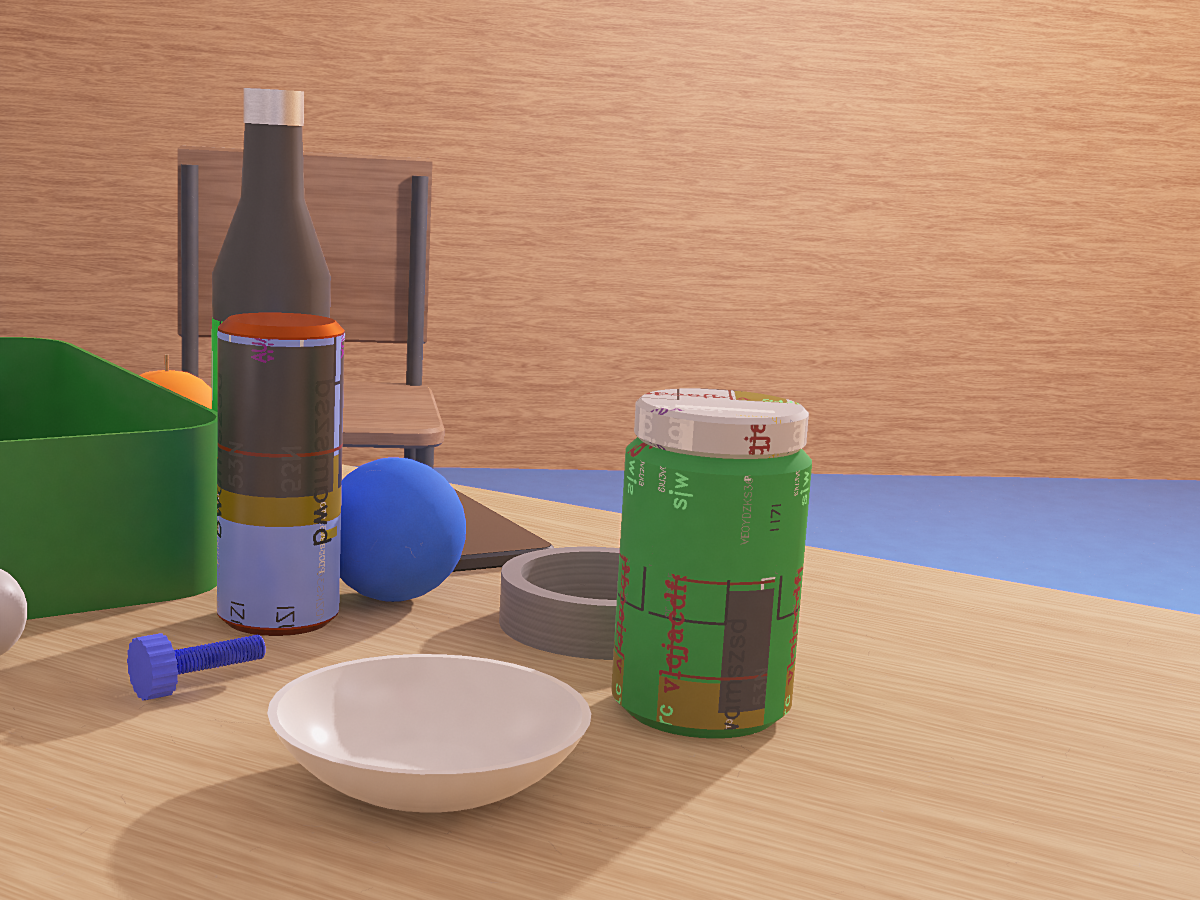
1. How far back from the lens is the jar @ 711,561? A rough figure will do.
The jar @ 711,561 sits about 56 centimetres away.
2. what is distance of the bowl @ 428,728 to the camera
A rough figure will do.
56 centimetres.
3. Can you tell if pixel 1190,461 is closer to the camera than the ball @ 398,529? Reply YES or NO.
NO
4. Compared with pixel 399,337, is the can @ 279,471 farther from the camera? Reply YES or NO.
NO
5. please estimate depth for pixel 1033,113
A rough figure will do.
421 centimetres from the camera.
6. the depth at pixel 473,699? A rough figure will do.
57 centimetres, roughly.
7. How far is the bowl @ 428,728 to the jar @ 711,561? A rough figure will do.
12 centimetres or so.
